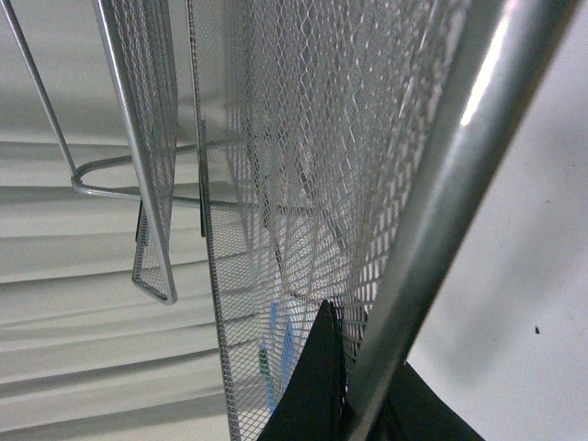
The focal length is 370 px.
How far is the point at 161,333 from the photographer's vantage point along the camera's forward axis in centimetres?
79.6

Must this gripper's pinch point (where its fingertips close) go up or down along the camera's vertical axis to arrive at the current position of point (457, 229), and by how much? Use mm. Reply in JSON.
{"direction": "up", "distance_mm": 22}

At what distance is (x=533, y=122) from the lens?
0.15 meters

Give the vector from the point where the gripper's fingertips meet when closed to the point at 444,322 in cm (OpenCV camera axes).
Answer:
(7.8, 3.4, 10.8)

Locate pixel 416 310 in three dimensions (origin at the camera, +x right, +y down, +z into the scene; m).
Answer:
(0.021, 0.015, 0.063)

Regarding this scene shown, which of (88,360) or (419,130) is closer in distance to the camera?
(419,130)

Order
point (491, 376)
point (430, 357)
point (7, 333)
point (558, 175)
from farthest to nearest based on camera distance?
point (7, 333) → point (430, 357) → point (491, 376) → point (558, 175)

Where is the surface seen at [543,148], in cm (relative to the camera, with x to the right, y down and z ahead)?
(9.8, -3.0, 14.3)

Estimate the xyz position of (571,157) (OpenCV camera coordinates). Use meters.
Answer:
(0.102, -0.025, 0.133)

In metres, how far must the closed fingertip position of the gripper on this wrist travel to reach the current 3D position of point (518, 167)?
0.11

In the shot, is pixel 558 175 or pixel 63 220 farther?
pixel 63 220

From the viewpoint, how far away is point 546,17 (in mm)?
44

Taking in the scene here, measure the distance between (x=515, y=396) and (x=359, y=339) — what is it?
0.440 feet

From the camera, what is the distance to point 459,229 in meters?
0.06

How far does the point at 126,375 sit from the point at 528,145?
0.91 m

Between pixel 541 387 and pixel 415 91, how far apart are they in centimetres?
14.1

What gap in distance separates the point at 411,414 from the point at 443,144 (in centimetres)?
4.4

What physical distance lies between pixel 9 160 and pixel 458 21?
570mm

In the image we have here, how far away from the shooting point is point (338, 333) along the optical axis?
0.08 m

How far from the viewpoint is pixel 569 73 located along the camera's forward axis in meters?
0.13

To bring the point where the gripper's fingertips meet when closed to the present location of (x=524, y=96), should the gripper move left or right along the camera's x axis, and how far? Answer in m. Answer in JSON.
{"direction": "right", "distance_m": 0.023}

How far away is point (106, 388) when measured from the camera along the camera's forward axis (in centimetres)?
82.0

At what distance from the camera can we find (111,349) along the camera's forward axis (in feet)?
2.51

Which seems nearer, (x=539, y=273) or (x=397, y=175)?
(x=397, y=175)

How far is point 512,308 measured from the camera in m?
0.16

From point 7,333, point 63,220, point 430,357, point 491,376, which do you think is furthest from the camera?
point 7,333

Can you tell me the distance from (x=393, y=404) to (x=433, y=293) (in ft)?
0.07
